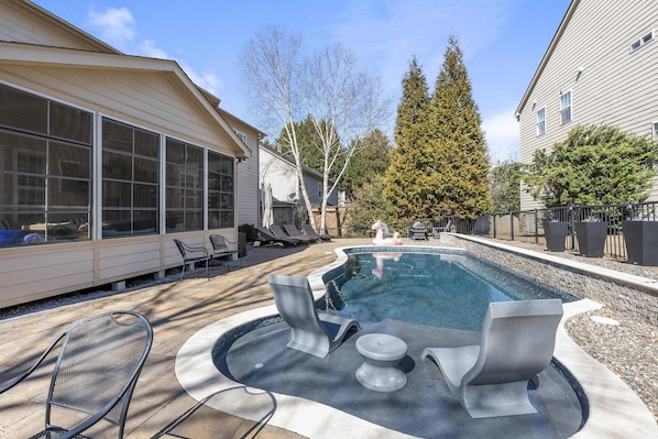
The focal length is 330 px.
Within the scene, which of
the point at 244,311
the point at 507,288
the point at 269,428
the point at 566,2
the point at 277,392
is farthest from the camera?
the point at 566,2

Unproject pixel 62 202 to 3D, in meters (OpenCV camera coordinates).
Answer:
(-4.65, -0.29, 5.62)

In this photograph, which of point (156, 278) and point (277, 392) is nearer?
point (277, 392)

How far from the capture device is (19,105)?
4663 mm

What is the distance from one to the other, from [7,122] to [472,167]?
17.5 m

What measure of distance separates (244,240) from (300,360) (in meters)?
7.71

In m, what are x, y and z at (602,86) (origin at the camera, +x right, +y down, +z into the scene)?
(10.44, -5.10, 12.70)

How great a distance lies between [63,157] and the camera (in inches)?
212

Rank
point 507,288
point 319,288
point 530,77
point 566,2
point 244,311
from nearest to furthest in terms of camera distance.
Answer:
point 244,311
point 319,288
point 507,288
point 566,2
point 530,77

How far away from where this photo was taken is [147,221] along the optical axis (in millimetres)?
7111

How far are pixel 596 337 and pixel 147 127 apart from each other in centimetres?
848

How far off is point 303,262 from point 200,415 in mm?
7296

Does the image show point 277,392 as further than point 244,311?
No

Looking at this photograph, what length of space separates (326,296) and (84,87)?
5.64 m

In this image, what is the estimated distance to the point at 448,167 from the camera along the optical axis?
17.2 meters

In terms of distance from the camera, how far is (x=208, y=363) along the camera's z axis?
123 inches

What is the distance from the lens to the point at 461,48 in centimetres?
1821

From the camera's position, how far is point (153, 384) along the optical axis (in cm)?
277

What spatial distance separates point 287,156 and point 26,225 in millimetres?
18405

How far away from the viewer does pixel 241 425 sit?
2.26m

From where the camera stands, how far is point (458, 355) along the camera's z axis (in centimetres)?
325

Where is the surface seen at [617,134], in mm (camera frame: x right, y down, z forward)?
(9596, -2826, 11086)

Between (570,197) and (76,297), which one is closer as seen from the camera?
(76,297)
